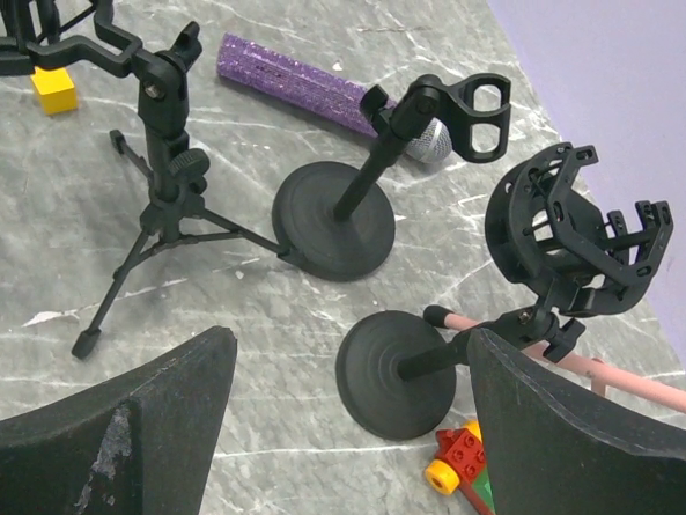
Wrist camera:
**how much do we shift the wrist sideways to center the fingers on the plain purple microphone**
Left by 8.8 cm.

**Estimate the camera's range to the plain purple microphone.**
45.3 cm.

